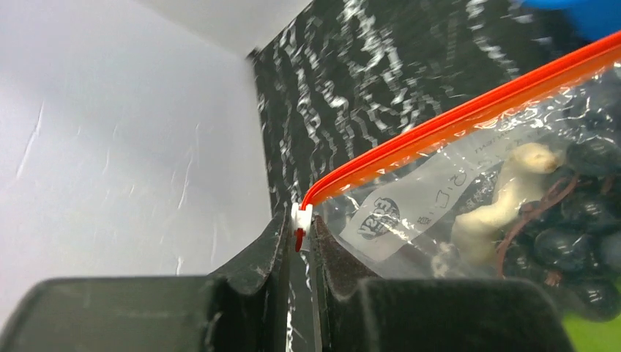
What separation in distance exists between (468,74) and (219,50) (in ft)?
1.628

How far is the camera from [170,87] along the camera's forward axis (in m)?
0.532

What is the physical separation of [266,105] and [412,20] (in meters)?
0.299

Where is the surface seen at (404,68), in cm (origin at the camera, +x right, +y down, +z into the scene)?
(12.9, -14.2, 40.7)

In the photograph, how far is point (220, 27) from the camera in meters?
0.627

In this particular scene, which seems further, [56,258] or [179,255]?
[179,255]

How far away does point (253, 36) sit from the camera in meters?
0.658

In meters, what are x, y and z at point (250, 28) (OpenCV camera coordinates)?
(-0.110, -0.306, 0.641)

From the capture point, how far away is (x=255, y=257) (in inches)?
3.59

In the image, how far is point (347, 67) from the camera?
0.478 meters

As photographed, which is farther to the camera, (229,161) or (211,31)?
(211,31)

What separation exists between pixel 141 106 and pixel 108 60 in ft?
0.266

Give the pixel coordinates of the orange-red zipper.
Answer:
(469, 110)

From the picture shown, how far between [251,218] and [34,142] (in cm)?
30.6

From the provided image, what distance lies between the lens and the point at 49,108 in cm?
38.8

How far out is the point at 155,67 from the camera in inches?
20.67

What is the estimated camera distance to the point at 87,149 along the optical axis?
1.320 ft

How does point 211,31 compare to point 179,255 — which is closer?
point 179,255
